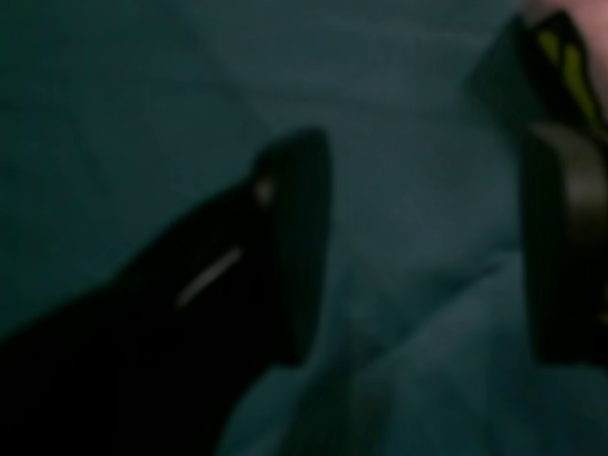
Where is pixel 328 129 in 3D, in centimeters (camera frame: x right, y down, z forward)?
(0.7, -2.7, 15.8)

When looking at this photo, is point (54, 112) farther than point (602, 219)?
Yes

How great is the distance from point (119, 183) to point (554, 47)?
0.124m

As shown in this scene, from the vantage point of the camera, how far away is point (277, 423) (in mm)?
171

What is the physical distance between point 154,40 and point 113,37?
0.011 metres

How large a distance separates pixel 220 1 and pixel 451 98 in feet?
0.221

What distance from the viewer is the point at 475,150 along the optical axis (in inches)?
6.00

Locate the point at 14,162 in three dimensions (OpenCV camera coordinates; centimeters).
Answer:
(-7.5, -1.8, 17.2)

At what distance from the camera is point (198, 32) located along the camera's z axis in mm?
160

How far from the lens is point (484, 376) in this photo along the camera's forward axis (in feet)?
0.523

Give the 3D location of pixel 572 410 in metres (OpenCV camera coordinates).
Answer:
(0.081, 0.056, 0.157)

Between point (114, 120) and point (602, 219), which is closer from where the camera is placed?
point (602, 219)

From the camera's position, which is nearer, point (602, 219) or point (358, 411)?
point (602, 219)

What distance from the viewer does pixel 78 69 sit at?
0.546 feet

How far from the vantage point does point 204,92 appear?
16.2 centimetres

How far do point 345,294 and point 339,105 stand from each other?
0.176ft

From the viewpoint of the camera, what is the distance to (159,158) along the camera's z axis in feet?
0.546

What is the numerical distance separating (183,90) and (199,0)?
24mm

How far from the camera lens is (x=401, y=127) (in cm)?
15.5

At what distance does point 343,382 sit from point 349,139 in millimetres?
71

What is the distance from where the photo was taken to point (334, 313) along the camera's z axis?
16.4 centimetres
